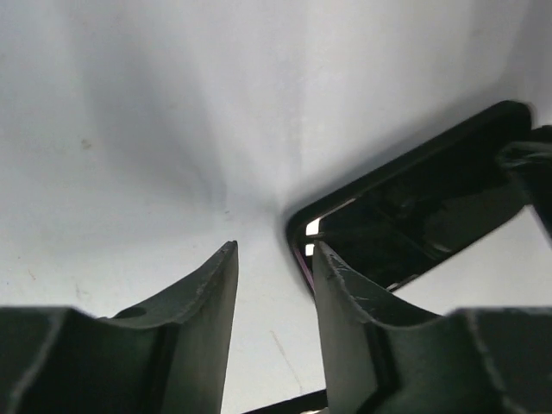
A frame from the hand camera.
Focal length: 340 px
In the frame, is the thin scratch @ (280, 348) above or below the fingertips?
below

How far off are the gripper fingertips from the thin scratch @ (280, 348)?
0.090m

